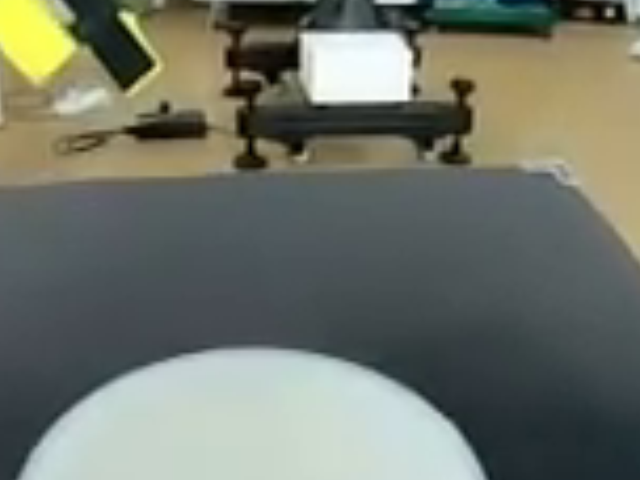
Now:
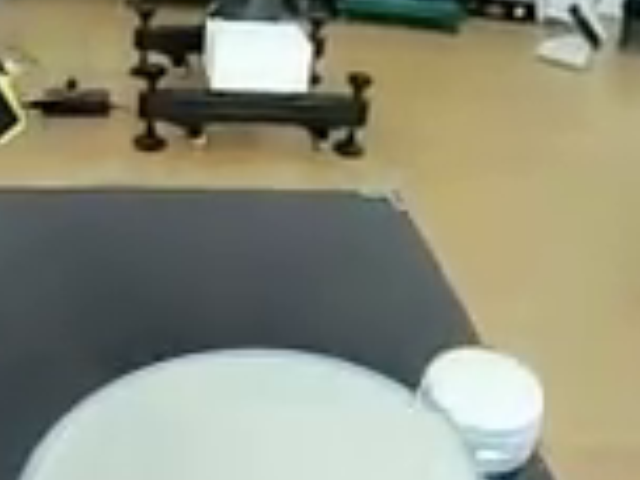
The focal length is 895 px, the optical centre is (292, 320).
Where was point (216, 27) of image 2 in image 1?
[312, 39]
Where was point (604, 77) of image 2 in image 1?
out of view
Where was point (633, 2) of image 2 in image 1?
out of view
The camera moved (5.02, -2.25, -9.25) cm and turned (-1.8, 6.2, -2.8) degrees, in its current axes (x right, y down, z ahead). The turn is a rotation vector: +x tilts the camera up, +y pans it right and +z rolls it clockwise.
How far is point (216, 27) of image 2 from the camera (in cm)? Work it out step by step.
Match in image 1: (312, 39)
Lens distortion: too large to triangulate
Estimated depth ≈ 251.5 cm
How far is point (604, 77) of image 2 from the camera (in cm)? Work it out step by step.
Match in image 1: out of view, so can't triangulate
Estimated depth ≈ 358.5 cm
